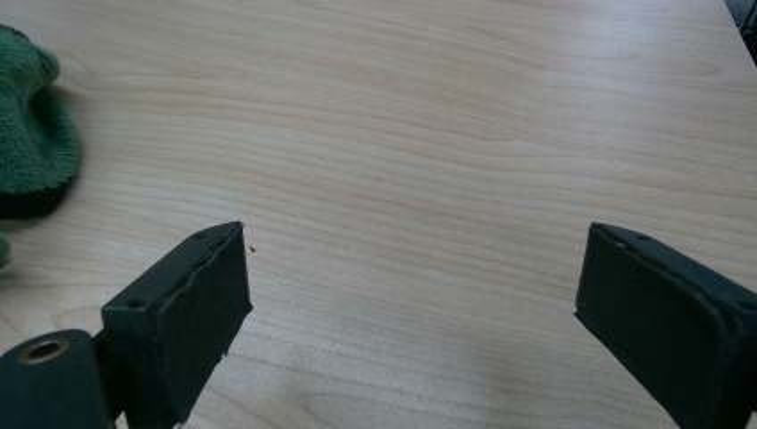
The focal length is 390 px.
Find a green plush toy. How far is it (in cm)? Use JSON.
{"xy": [40, 152], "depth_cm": 15.1}
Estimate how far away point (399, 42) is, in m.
0.225
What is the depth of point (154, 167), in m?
0.167
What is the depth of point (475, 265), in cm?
14.0
